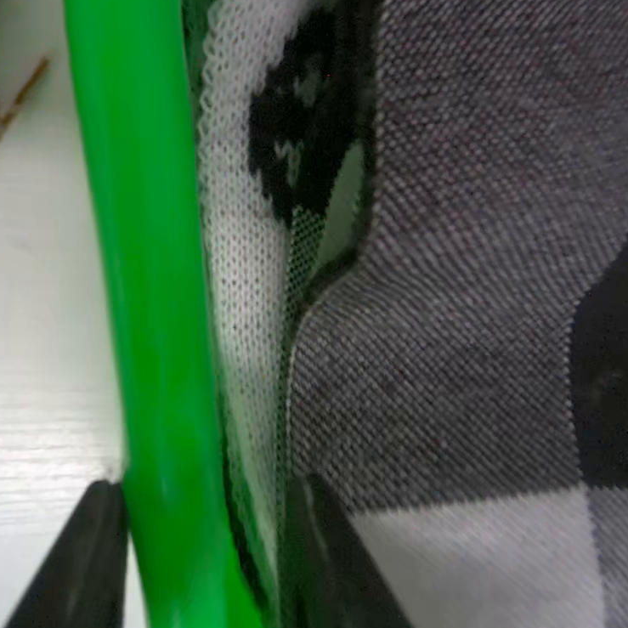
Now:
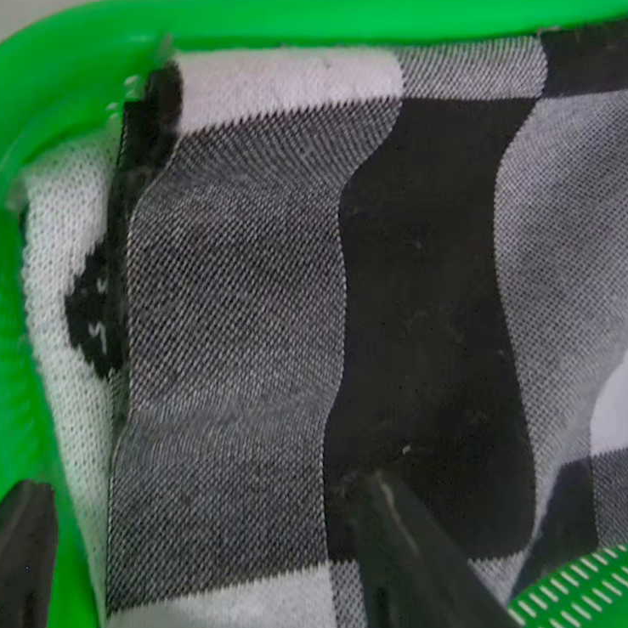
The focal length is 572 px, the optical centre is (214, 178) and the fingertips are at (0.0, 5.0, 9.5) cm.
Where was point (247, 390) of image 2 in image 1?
[516, 241]
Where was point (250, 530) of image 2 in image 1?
[475, 435]
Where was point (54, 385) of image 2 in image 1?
[219, 222]
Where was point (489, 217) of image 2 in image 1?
out of view
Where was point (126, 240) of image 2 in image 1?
out of view
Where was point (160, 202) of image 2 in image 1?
out of view
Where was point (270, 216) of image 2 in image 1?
out of view
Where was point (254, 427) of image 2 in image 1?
[488, 299]
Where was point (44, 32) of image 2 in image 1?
out of view
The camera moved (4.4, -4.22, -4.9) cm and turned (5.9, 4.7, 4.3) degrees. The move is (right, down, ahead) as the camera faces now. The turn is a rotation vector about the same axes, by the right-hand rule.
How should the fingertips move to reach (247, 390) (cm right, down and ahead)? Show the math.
In image 1: (516, 241)
Lens distortion: small
Without the rotation = (516, 241) rotated by (-5.9, -4.7, -4.3) degrees = (468, 277)
Disparity in x = 468 - 247 = 221 px
Pixels from centre = 468 - 214 = 254 px
Depth = (focal length × move right - pixels from centre × move ahead) / disparity = (572 × 4.4 - 254 × (-4.9)) / 221 = (2516.8 - (-1244.6)) / 221 = 3761.4 / 221 = 17.0 cm
Right of the camera ≈ 1.0 cm
Down from the camera ≈ 5.9 cm
From the fingertips = (right, down, depth) - fingertips = (1.0, 5.9, 17.0) - (0.0, 5.0, 9.5) = (1.0, 0.9, 7.5) cm
Would closing now pinch that exact spot? no
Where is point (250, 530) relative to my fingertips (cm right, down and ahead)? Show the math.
In image 1: (475, 435)
Lens distortion: small
Without the rotation = (475, 435) rotated by (-5.9, -4.7, -4.3) degrees = (453, 479)
Disparity in x = 453 - 250 = 203 px
Pixels from centre = 453 - 214 = 239 px
Depth = (focal length × move right - pixels from centre × move ahead) / disparity = (572 × 4.4 - 239 × (-4.9)) / 203 = (2516.8 - (-1171.1)) / 203 = 3687.9 / 203 = 18.2 cm
Right of the camera ≈ 1.1 cm
Down from the camera ≈ 10.5 cm
From the fingertips = (right, down, depth) - fingertips = (1.1, 10.5, 18.2) - (0.0, 5.0, 9.5) = (1.1, 5.5, 8.7) cm
Would closing now pinch that exact spot? no
